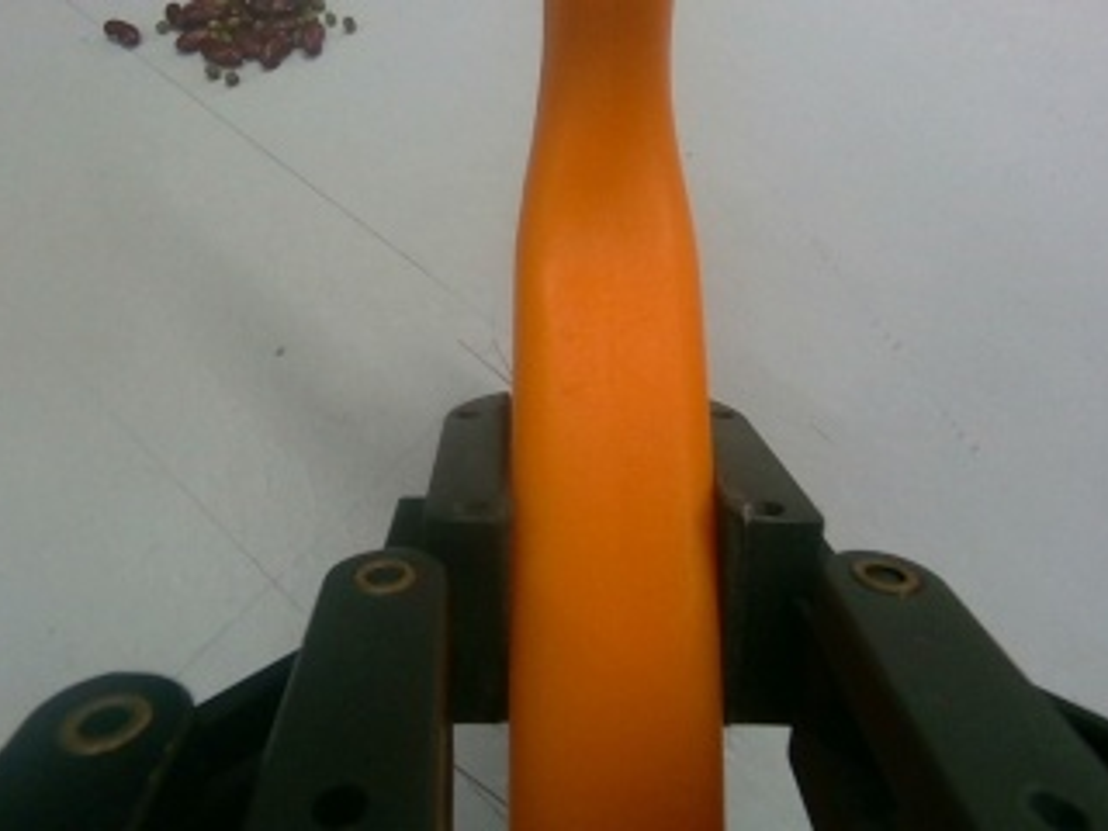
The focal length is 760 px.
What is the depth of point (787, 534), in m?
0.075
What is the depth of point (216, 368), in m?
0.216
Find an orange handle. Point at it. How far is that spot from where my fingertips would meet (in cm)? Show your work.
Where the fingertips would meet: at (581, 458), depth ≈ 11.2 cm
Orange handle: at (618, 659), depth ≈ 7.6 cm
Forward = object depth - fingertip depth = 7.6 - 11.2 = -3.6 cm
Right of the fingertips ≈ 0.1 cm
Down from the fingertips ≈ 1.8 cm
Straight-line distance = √(forward² + right² + down²) = √((-3.6)² + 0.1² + 1.8²) = 4.0 cm
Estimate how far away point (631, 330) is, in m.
0.089
